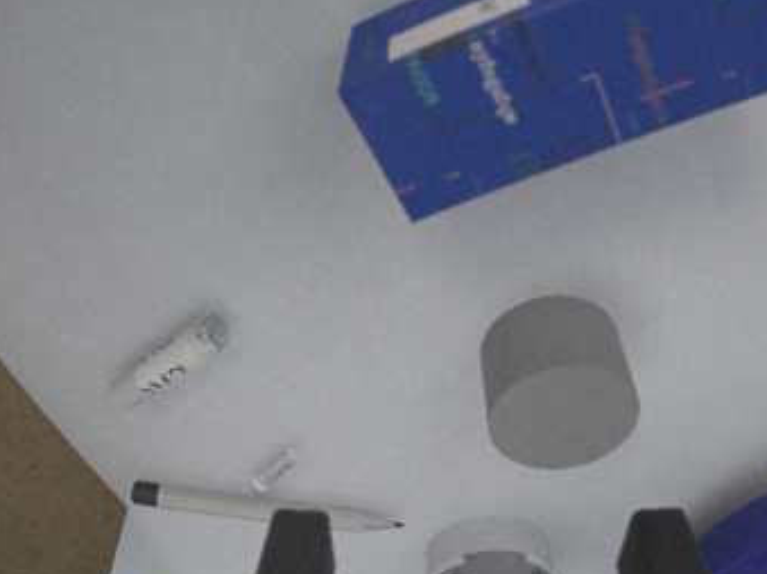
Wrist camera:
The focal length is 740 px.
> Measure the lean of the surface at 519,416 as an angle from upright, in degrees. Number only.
90
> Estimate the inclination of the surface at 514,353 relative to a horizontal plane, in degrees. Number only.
90
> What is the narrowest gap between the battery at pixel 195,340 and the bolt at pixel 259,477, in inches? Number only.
1.8
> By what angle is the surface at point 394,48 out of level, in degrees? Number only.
90
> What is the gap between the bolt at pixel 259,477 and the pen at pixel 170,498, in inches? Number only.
0.4
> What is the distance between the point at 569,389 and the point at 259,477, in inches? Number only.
4.4
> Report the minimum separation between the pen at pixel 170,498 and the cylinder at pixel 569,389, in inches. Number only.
2.8
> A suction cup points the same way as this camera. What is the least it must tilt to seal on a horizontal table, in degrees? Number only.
38
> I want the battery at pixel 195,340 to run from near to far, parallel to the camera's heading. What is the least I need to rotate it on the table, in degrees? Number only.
51
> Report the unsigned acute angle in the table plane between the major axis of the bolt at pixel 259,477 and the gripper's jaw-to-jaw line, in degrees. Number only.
48
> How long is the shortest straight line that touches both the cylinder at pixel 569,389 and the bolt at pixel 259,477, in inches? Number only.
2.6
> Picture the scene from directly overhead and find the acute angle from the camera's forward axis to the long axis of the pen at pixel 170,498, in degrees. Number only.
83
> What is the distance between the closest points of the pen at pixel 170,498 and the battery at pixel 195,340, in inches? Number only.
1.7
